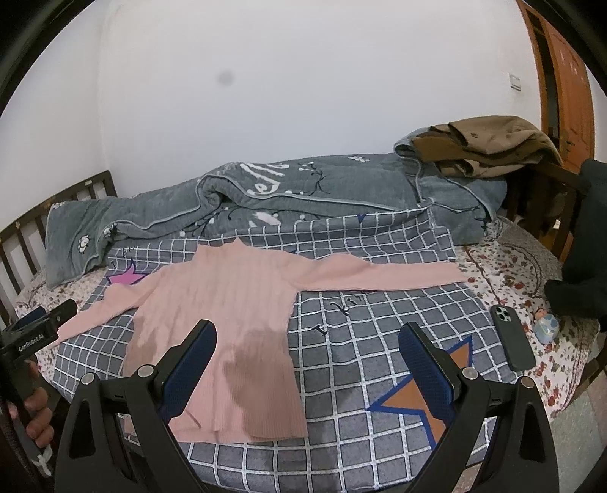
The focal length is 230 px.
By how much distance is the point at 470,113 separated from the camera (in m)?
0.72

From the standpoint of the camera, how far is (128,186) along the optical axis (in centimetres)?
98.2

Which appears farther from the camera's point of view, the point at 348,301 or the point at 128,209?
the point at 128,209

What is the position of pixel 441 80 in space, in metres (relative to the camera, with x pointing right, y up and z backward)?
(0.580, 0.778, -0.672)

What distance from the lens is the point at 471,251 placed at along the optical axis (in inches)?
21.56

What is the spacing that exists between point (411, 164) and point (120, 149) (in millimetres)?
1397

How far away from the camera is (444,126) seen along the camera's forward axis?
0.55 m

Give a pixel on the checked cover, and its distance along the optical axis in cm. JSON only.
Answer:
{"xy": [379, 333], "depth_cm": 33.9}

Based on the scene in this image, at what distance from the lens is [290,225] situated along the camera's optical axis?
61.2cm

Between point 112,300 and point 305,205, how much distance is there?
578mm

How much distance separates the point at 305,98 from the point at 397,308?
2.785 ft

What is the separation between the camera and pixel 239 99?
2.574 ft

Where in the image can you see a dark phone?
(512, 337)

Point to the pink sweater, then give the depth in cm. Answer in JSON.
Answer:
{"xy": [235, 303], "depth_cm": 43.9}

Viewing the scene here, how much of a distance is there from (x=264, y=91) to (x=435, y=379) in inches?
40.75

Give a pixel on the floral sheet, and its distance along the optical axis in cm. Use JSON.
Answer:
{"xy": [504, 266], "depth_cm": 46.2}

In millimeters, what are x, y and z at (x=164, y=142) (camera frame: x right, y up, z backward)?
(-692, 562, -872)

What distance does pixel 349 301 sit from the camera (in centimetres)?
42.3

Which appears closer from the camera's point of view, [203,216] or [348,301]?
[348,301]

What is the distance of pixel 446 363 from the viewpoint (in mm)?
72

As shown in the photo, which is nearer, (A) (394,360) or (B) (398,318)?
(A) (394,360)

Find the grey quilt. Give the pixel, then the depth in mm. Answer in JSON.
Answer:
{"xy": [303, 189], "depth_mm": 658}
